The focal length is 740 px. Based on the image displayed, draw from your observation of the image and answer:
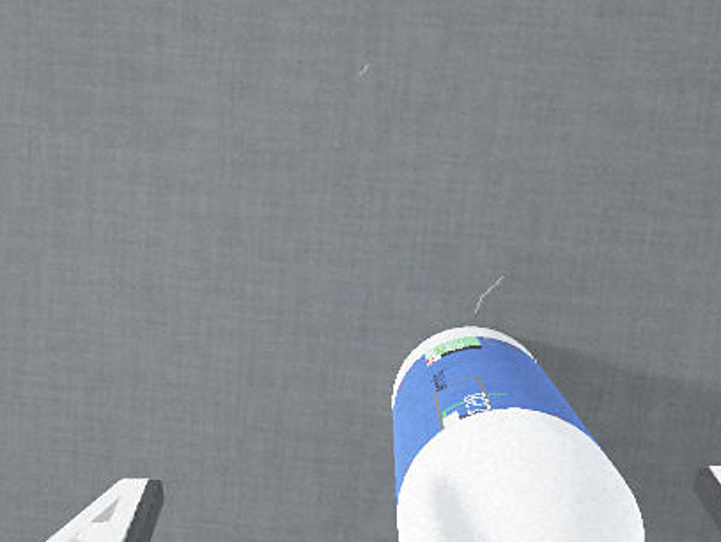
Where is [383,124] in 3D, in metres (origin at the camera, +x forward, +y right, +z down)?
(0.268, 0.008, -0.053)

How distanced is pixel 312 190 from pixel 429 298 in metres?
0.060

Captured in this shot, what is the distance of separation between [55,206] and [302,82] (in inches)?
4.12

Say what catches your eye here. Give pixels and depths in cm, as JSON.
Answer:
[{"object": "bottle", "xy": [514, 519], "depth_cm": 15.8}]

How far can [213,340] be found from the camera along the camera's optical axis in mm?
283

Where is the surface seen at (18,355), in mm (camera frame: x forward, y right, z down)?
(287, -134, 33)

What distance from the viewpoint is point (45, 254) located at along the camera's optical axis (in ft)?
0.918

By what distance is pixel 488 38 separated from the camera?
26.3cm

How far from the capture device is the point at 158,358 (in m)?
0.285

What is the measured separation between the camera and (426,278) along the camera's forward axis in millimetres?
277

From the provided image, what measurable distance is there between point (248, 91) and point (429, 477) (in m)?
0.158

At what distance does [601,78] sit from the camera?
0.264 meters

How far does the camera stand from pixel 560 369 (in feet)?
0.923

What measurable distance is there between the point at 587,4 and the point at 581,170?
0.058 m

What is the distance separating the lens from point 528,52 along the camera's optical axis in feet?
0.863
